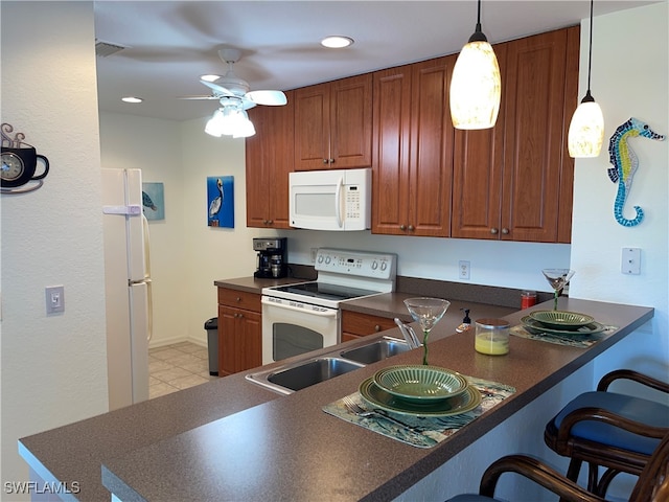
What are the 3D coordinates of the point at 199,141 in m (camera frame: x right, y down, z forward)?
(-1.39, -1.12, 5.04)

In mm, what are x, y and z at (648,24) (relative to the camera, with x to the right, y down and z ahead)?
(1368, -985, 2131)

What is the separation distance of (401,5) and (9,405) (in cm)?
233

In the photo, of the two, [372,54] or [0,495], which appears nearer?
[0,495]

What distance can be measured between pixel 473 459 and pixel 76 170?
192 centimetres

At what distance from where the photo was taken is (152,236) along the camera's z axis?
4.99 meters

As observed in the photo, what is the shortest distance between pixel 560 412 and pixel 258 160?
117 inches

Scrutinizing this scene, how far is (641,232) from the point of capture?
218 cm

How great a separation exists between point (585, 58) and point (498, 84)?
4.45 feet

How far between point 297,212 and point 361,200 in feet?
2.00

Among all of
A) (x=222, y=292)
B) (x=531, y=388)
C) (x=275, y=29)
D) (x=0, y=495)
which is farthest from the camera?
(x=222, y=292)

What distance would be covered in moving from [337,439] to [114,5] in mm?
2057

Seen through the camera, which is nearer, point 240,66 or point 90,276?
point 90,276

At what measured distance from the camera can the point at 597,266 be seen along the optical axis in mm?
2314

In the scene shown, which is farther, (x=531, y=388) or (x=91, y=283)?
(x=91, y=283)

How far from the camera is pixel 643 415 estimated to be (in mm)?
1641

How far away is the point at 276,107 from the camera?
3.79 meters

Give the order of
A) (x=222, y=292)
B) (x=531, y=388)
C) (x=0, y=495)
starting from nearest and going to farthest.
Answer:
(x=531, y=388) → (x=0, y=495) → (x=222, y=292)

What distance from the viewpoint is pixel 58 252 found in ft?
6.80

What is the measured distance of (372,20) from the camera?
227 cm

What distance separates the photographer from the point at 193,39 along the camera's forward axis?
252cm

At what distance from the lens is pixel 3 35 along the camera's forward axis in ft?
6.20

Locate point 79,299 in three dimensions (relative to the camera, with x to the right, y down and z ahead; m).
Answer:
(-1.12, 0.21, 2.15)
